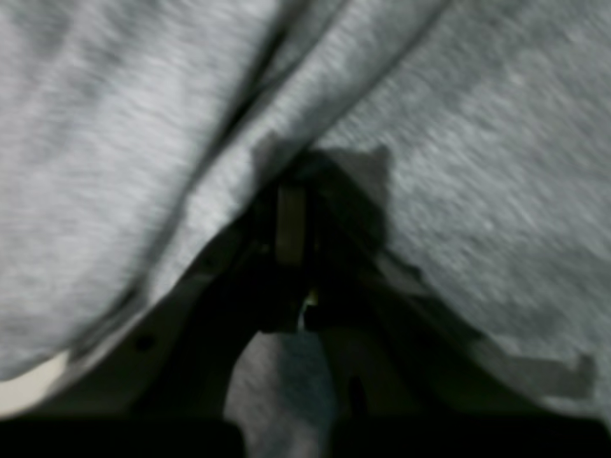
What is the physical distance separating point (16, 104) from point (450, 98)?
0.14m

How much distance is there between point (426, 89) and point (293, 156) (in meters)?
0.04

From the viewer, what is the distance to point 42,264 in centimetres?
12.4

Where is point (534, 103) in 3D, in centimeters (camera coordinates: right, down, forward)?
(6.4, -3.5, 10.0)

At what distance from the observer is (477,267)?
0.350 ft

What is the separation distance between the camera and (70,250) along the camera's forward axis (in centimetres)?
12.2

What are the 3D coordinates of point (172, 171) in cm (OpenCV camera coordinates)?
(-4.4, -1.9, 11.1)

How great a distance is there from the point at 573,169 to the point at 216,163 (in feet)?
0.34

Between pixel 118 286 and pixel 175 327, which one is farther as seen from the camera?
pixel 118 286

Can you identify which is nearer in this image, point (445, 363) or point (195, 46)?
point (445, 363)

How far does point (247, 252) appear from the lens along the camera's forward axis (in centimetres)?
9.2

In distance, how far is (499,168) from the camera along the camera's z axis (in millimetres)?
104

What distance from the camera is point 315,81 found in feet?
0.33

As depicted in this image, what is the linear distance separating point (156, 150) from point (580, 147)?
0.12 meters

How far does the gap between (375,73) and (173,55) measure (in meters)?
0.06

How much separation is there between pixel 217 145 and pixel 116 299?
65 millimetres

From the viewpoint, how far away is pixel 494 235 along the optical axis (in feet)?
0.34

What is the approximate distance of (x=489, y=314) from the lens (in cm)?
10.8

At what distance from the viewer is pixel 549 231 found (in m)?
0.10

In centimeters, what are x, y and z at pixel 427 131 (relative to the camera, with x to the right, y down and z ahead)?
(3.6, -2.9, 10.5)

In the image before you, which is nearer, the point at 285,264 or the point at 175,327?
the point at 175,327
